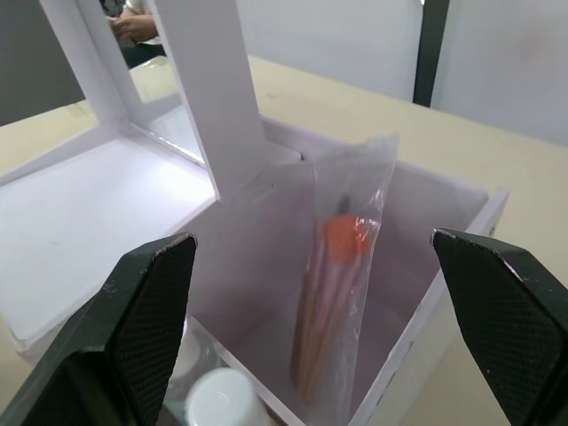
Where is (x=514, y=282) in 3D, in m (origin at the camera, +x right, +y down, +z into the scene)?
(0.044, 0.014, 0.067)

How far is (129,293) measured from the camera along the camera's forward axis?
0.06m

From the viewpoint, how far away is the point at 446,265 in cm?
9.6

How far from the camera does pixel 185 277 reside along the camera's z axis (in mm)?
92

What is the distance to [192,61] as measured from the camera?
0.14 meters

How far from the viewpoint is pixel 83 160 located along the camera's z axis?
25.2 centimetres

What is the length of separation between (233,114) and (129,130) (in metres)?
0.15

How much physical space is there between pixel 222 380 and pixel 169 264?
56 millimetres

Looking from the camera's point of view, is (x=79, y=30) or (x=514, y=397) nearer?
(x=514, y=397)

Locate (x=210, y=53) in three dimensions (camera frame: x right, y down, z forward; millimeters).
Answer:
(-30, -66, 144)

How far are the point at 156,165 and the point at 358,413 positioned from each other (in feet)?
0.61

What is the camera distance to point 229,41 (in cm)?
14.7

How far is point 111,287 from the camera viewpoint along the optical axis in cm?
6.5

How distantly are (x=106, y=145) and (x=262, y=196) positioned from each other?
0.473 ft

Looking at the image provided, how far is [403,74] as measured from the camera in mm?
698

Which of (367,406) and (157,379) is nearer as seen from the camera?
(157,379)

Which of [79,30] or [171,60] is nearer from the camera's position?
[171,60]
